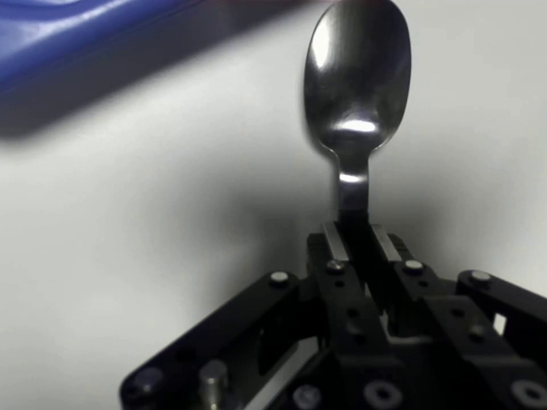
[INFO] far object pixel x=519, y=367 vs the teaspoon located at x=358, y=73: The teaspoon located at x=358, y=73.
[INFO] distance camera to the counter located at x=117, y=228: 162 mm.
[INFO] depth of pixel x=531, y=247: 206 mm.
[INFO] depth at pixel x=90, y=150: 155 mm.
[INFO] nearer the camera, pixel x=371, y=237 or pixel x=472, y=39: Pixel x=371, y=237.
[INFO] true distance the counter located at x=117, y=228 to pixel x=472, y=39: 179 mm.
